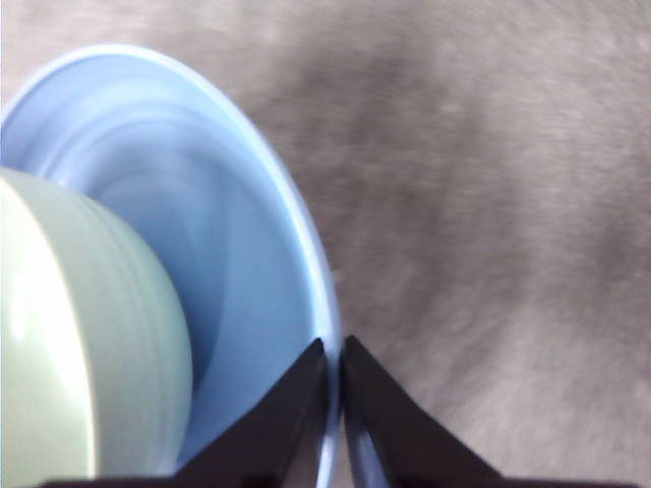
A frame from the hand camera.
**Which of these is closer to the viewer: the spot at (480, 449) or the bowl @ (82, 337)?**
Pretty sure it's the bowl @ (82, 337).

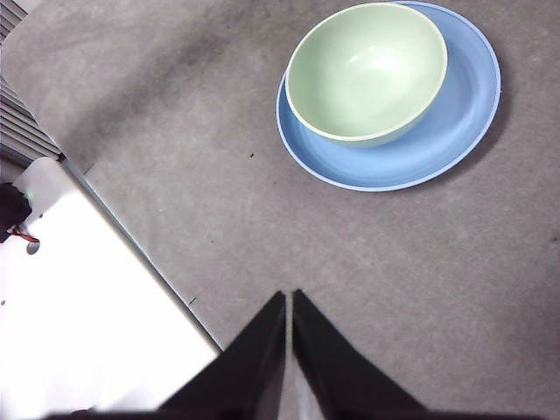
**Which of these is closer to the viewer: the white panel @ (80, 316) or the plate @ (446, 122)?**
Pretty sure it's the plate.

